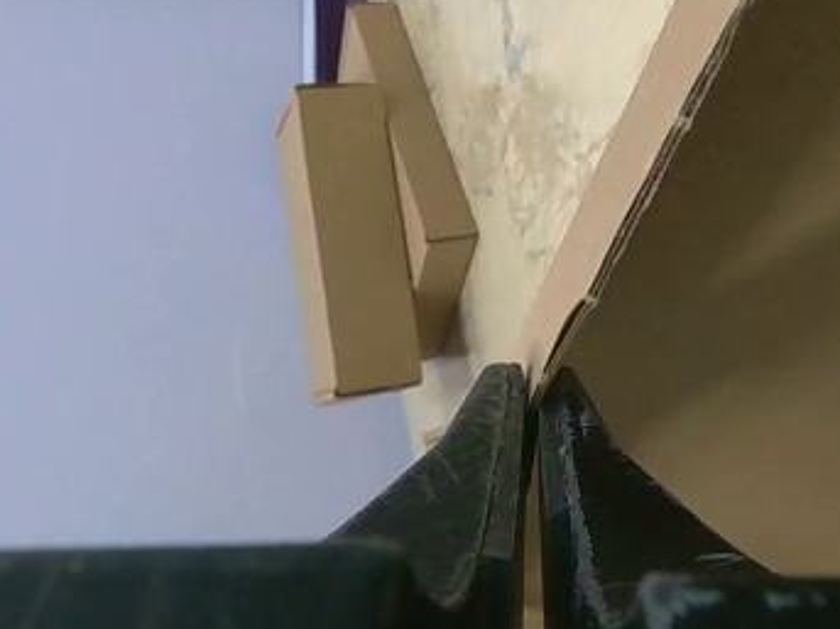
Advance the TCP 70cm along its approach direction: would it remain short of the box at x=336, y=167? no
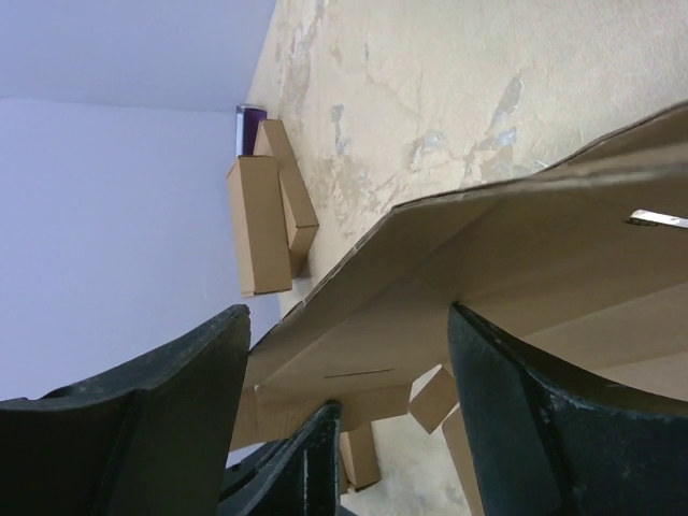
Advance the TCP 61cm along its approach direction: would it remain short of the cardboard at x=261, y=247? no
